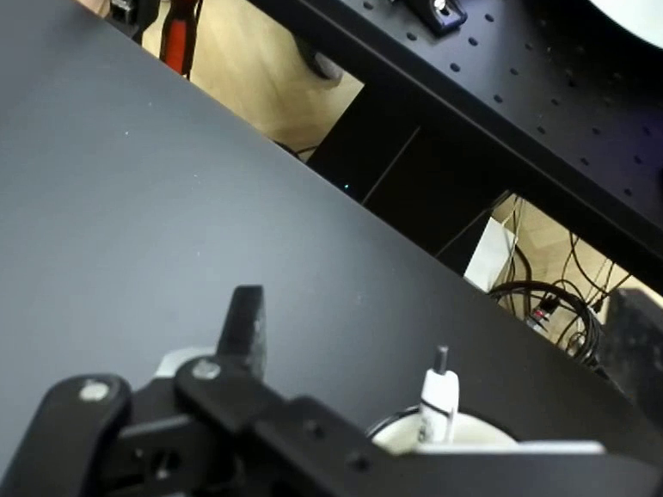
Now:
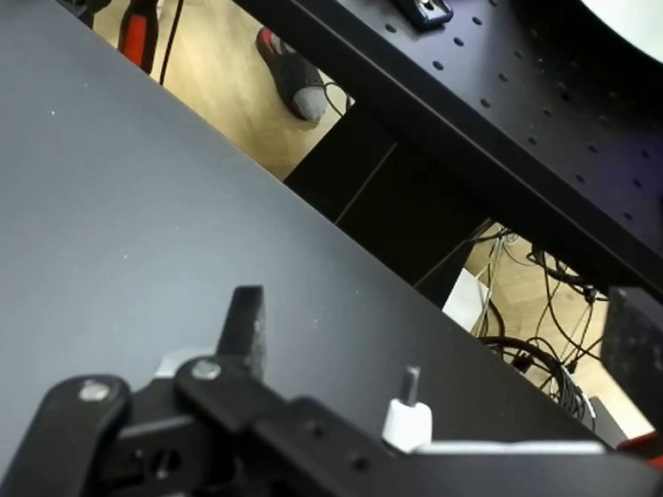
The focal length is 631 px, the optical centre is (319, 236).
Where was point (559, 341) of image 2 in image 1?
[584, 284]
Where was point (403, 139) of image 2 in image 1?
[426, 131]
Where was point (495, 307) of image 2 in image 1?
[522, 252]
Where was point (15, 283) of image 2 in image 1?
[115, 283]
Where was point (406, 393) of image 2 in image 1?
[438, 366]
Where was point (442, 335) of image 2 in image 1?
[467, 303]
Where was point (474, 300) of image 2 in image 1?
[500, 248]
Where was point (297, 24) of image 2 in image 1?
[327, 35]
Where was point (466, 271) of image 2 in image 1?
[492, 220]
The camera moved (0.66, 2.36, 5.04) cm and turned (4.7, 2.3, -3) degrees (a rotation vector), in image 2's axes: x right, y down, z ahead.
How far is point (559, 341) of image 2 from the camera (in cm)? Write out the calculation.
Same point in image 1: (584, 284)
Lens distortion: small
Corrected for the turn = (584, 284) rotated by (-4.7, -2.3, 3) degrees = (553, 348)
Shift in y = 348 − 341 = 7 px, too small to triangulate
Estimated depth ≈ 142.3 cm
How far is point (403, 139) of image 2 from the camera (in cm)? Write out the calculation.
Same point in image 1: (426, 131)
Lens distortion: small
Corrected for the turn = (426, 131) rotated by (-4.7, -2.3, 3) degrees = (403, 189)
Shift in y = 189 − 139 = 50 px
Pixels from centre = 189 − 236 = -47 px
Depth = (focal length × move down − pixels from centre × move ahead) ÷ shift = (631 × 2.36 − (-47) × 5.04) ÷ 50 = (1489.16 − (-236.88)) ÷ 50 = 1726.04 ÷ 50 = 34.5 cm
